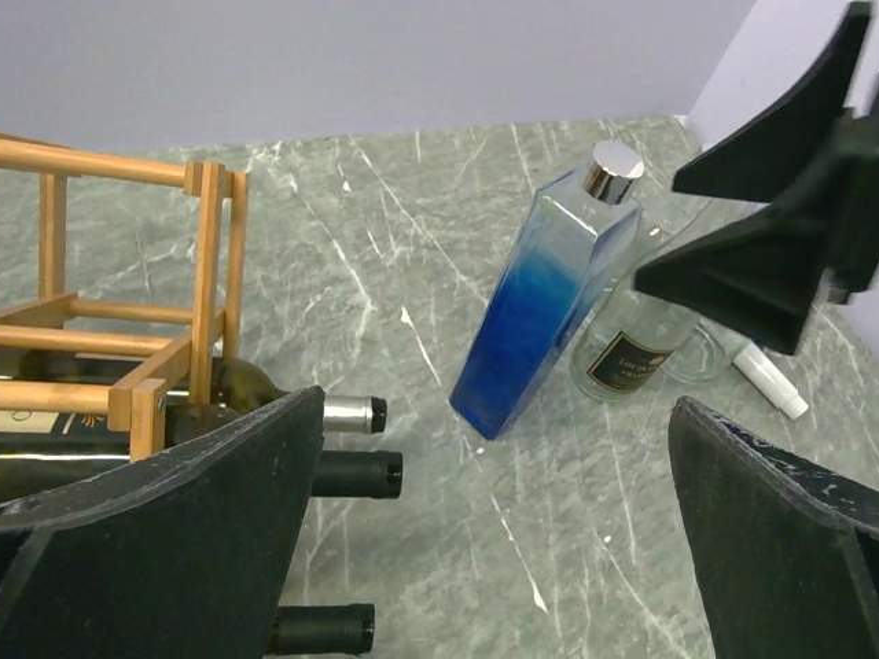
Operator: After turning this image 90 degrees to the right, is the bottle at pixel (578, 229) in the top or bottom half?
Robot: bottom
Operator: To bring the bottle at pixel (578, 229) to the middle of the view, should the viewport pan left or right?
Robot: right
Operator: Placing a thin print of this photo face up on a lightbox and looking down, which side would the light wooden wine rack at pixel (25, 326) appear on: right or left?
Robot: left
